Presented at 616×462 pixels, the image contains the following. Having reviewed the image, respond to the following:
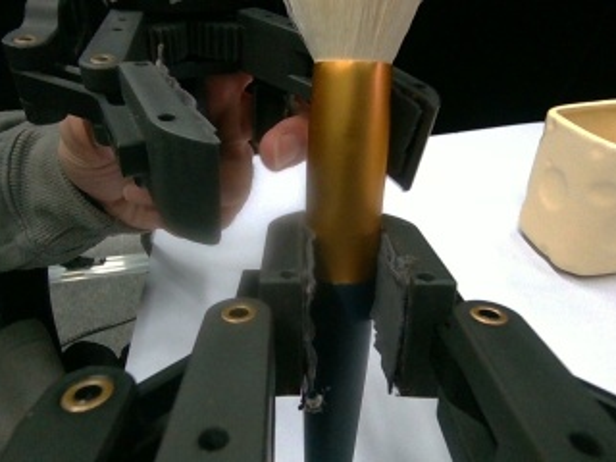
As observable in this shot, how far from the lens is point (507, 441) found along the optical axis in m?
0.050

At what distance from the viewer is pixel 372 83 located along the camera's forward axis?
0.077 metres

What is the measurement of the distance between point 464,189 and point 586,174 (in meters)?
0.161

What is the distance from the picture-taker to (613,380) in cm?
25.4

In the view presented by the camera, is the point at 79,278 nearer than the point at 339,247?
No

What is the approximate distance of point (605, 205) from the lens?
282 millimetres

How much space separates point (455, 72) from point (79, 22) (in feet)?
3.504

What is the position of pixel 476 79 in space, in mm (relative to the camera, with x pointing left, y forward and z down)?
(-429, 1073, -386)

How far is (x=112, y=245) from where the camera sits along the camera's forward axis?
5.220 ft

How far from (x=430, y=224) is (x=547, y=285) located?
0.112 metres

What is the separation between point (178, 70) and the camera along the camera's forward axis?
155mm

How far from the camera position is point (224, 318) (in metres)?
0.065

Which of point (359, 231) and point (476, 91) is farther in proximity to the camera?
point (476, 91)

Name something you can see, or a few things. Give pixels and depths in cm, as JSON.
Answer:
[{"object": "makeup brush", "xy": [347, 153], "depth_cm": 7.9}]

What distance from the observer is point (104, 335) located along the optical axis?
124.7cm

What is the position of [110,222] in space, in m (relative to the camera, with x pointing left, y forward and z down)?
(0.119, 0.248, -0.005)

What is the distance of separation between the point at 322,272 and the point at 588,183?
0.893ft

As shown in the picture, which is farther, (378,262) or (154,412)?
(378,262)
